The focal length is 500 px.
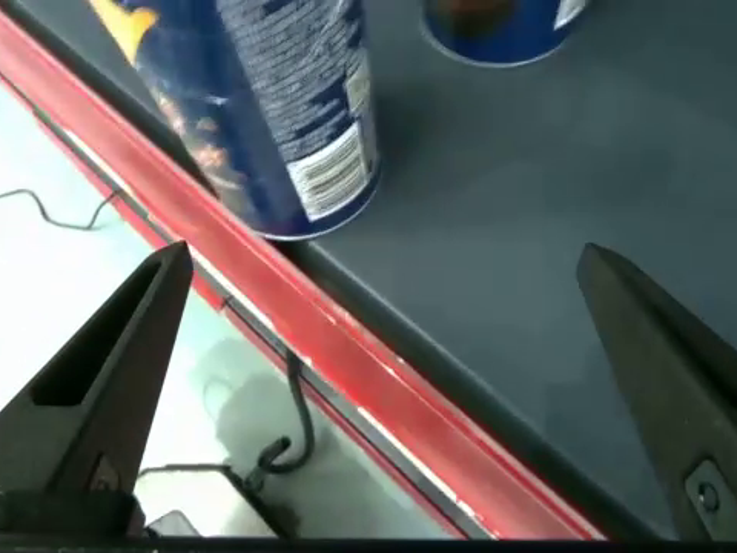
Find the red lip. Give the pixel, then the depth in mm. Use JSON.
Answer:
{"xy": [313, 321], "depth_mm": 186}

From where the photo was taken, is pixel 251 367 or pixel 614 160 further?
pixel 251 367

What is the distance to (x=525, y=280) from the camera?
0.566 ft

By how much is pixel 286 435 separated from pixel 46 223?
853 millimetres

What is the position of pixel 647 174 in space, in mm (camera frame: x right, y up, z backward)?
(100, 37, -187)

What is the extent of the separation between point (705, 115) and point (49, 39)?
29.7 centimetres

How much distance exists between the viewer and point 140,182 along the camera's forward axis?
23.1cm

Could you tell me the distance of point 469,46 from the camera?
0.670 ft

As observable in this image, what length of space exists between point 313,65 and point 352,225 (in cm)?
7.6

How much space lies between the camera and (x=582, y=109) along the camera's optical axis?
0.660ft

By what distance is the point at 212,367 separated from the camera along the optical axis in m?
1.102

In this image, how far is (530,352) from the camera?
0.531 ft

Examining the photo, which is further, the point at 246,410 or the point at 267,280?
the point at 246,410

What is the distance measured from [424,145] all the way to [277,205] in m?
0.070

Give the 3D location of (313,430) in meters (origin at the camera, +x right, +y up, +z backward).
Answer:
(-0.113, -0.317, -1.031)

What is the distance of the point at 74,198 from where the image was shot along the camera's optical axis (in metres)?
1.284

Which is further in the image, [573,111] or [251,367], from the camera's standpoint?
[251,367]

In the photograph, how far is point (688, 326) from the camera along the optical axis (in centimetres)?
9.5
